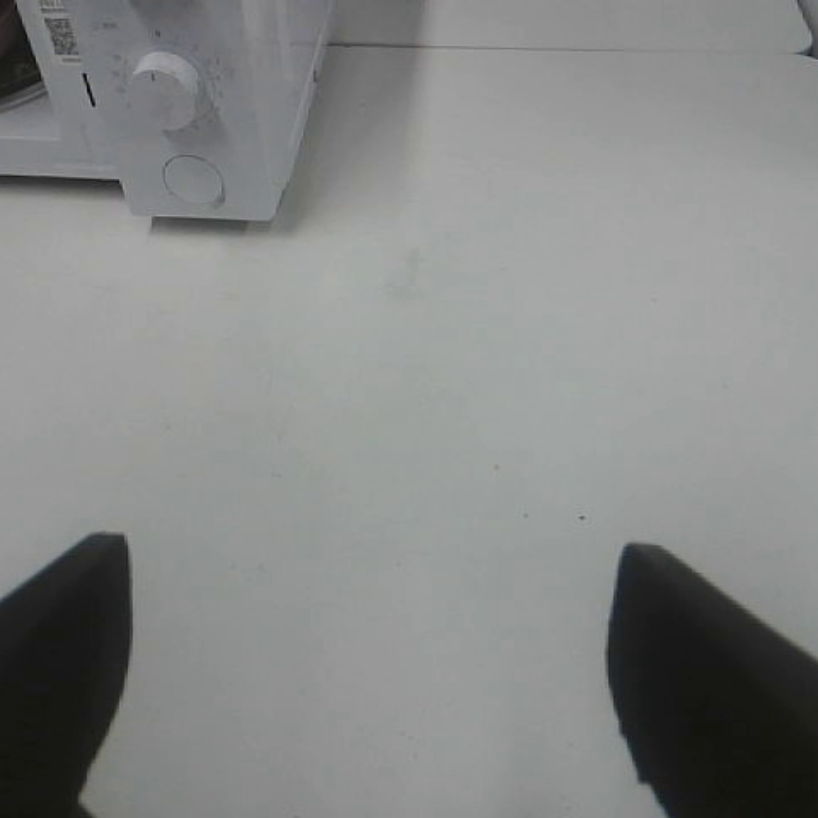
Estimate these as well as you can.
Q1. tool tip to the round button at (191,178), distance please
I need it in m.
A1. 0.43 metres

